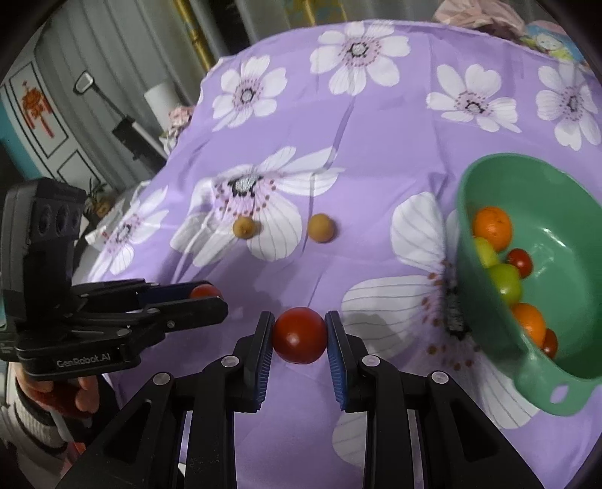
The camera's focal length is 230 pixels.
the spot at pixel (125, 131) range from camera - 92.8 cm
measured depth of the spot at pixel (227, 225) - 28.3 cm
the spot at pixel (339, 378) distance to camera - 7.5 cm
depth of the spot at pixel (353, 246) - 21.4 cm
